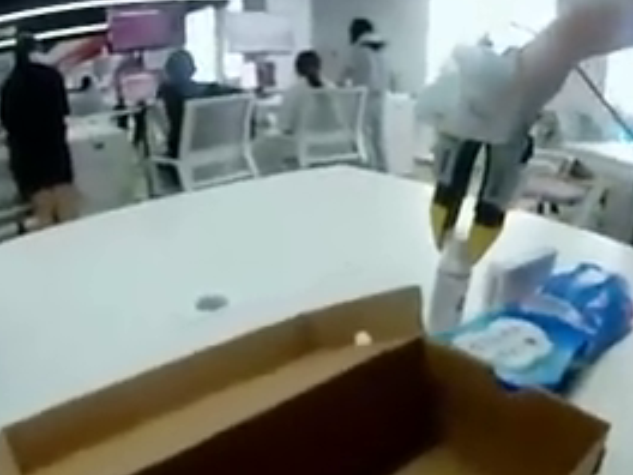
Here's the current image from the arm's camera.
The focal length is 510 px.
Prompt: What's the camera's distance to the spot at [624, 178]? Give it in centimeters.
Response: Around 198.6 centimeters

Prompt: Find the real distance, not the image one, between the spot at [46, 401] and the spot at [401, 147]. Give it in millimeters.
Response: Around 4290 millimeters

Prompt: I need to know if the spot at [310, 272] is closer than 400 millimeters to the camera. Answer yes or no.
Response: No

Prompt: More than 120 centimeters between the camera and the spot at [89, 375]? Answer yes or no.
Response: No

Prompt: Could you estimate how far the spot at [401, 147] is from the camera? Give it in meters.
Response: Around 4.481 meters

